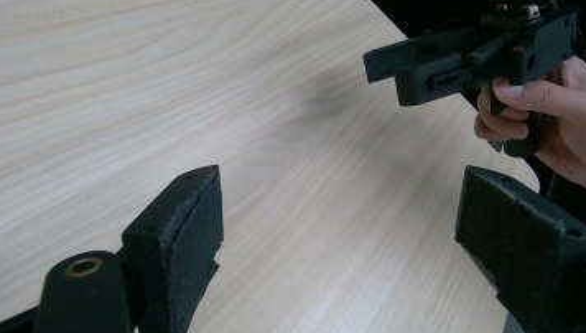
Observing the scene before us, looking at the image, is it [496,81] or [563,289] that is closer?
[563,289]

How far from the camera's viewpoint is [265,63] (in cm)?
32.5

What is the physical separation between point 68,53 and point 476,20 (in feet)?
0.96

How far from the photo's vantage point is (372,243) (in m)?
0.28

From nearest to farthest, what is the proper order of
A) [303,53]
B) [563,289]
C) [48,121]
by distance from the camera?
1. [563,289]
2. [48,121]
3. [303,53]

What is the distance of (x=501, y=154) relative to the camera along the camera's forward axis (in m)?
0.44

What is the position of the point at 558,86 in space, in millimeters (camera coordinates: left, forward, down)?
(-173, 222, -52)

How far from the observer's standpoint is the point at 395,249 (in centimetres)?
28.6

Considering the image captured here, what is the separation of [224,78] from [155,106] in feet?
0.21

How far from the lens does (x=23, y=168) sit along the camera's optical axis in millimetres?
198

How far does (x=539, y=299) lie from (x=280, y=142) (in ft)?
0.76

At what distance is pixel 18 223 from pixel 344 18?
0.38 metres

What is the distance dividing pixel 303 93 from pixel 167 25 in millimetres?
127

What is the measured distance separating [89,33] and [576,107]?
335 millimetres

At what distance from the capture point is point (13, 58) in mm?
225

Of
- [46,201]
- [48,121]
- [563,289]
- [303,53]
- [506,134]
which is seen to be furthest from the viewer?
[303,53]

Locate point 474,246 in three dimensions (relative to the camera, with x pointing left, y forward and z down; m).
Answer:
(-0.047, 0.090, 0.021)

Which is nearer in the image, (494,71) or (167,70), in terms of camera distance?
(494,71)

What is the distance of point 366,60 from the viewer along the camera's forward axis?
0.888 ft

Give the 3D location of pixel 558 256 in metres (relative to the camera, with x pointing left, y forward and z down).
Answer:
(-0.051, 0.065, 0.017)

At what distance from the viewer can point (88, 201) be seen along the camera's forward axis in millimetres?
204

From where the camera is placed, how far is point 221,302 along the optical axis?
208 mm

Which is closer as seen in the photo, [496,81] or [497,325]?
[496,81]
